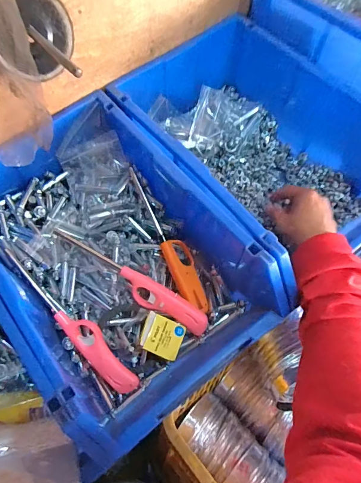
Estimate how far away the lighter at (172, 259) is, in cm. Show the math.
Edge pixels: (134, 170), (187, 301)
True size ≈ 22.7 cm
Size in pixels = √((187 − 134)² + (301 − 170)²) = 141 px
Focal length ≈ 340 px
Depth = focal length × true size ÷ size in pixels = 340 × 22.7 ÷ 141 = 54.7 cm
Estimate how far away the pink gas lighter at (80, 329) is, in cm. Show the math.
Edge pixels: (7, 248), (122, 394)
True size ≈ 27.1 cm
Size in pixels = √((122 − 7)² + (394 − 248)²) = 186 px
Depth = focal length × true size ÷ size in pixels = 340 × 27.1 ÷ 186 = 49.5 cm
